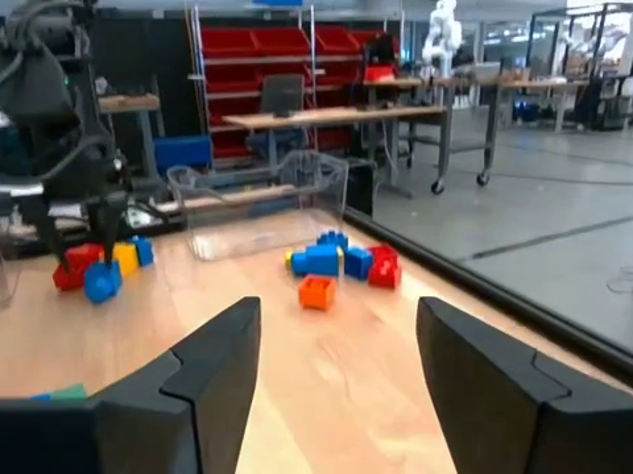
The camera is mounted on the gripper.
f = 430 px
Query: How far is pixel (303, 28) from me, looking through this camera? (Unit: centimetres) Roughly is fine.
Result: 404
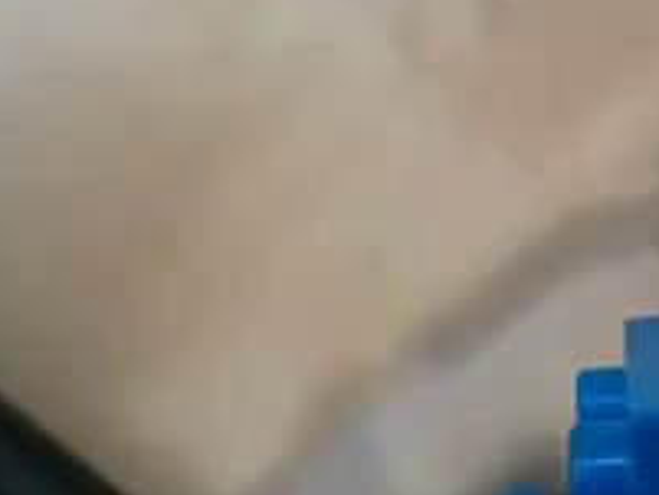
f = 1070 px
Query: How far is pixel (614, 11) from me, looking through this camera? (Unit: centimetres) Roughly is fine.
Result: 22
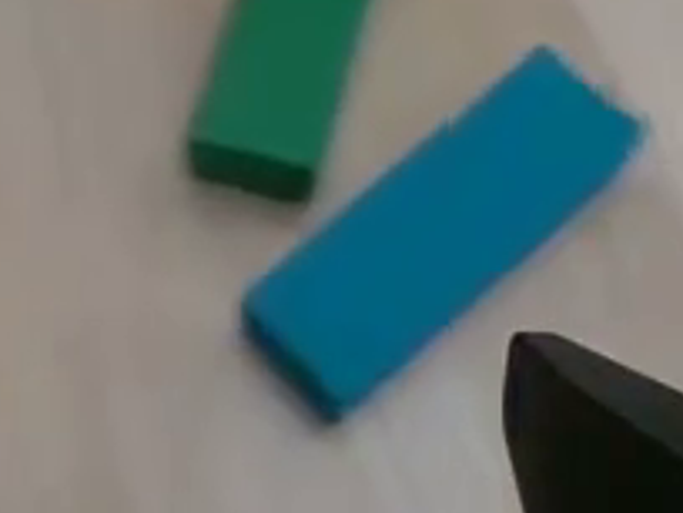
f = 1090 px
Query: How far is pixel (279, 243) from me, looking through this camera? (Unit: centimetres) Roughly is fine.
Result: 19
